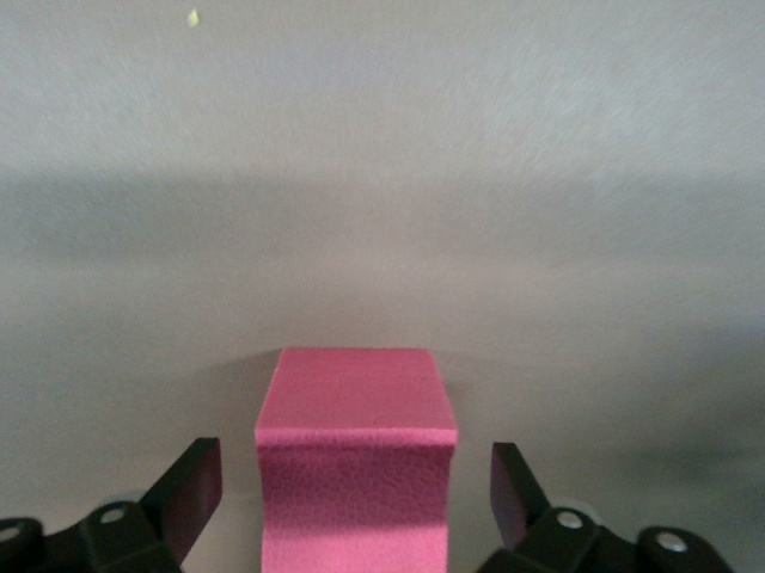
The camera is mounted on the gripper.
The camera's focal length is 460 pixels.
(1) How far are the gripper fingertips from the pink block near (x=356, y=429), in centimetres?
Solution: approximately 3.8 centimetres
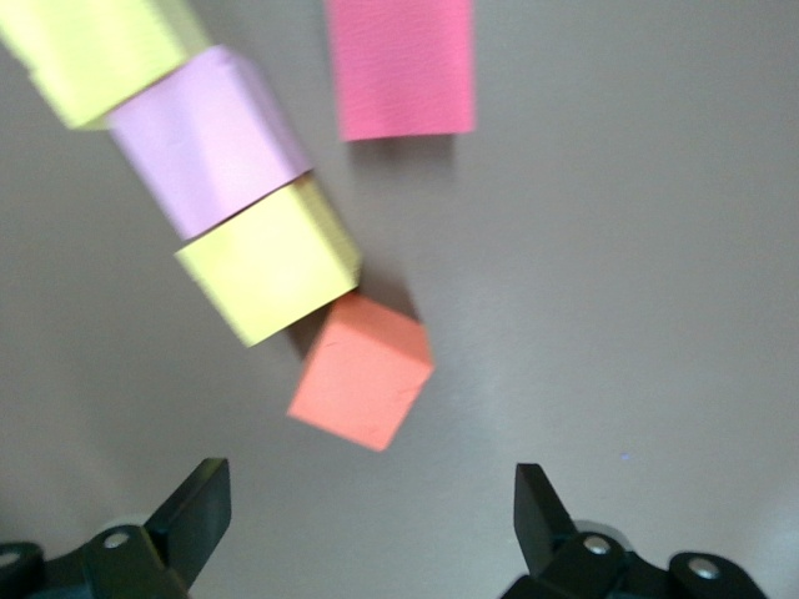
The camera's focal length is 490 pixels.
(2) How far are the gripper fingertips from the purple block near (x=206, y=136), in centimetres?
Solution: approximately 16.6 centimetres
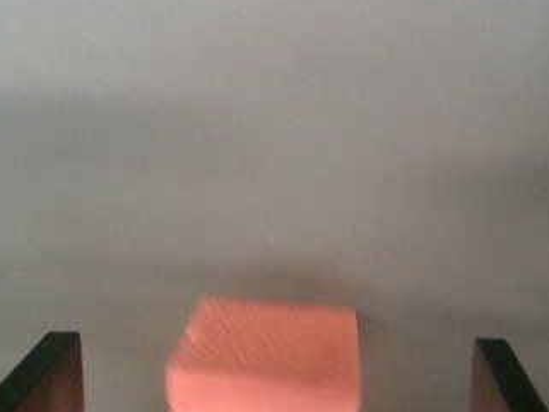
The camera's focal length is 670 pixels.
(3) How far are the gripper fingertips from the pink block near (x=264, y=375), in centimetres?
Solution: approximately 4.3 centimetres
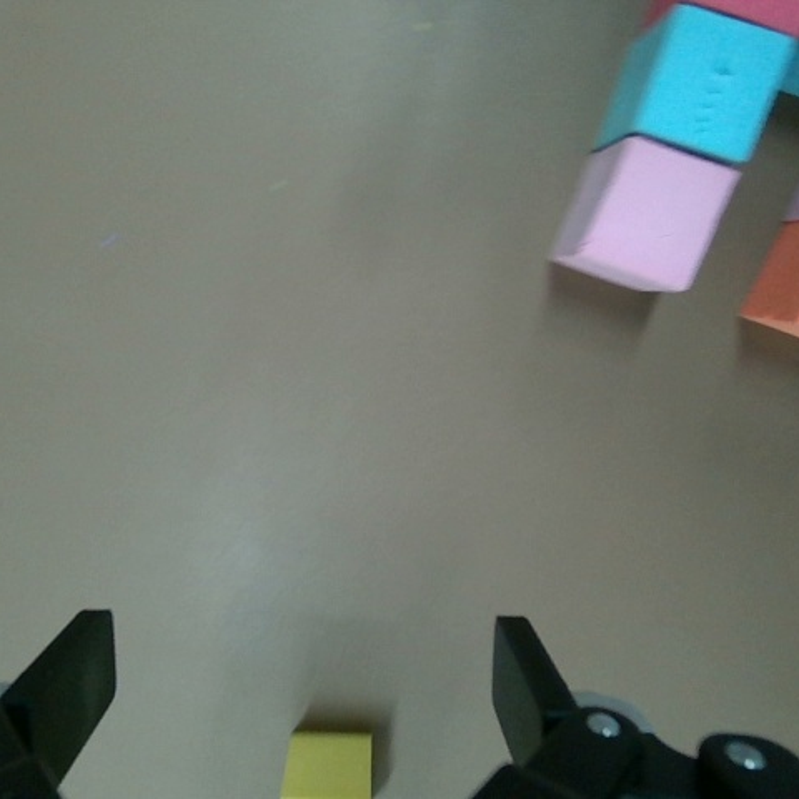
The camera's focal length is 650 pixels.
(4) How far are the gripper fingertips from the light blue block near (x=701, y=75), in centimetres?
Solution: approximately 32.8 centimetres
